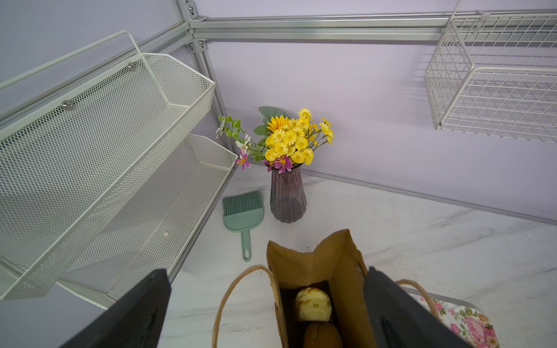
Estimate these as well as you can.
am i left of the pale yellow bun at (314, 304)
(Y/N) Y.
What lateral offset do the fingertips have to make up to be aligned with the darker brown bun at (323, 335)? Roughly is fine. Tell me briefly. 3 inches right.
Along the gripper's axis, how far is the darker brown bun at (323, 335) ahead of the jaws? Roughly is fine. Tell me briefly. 5 inches in the pointing direction.
Looking through the gripper camera, what's the vertical distance between the gripper's aim line and the pale yellow bun at (314, 304)? Roughly is fine. Tell me briefly. It's 11 inches down.
Would a 10 inches advance of the TCP along its approach vector fall short of the pale yellow bun at (314, 304)? (Y/N) N.
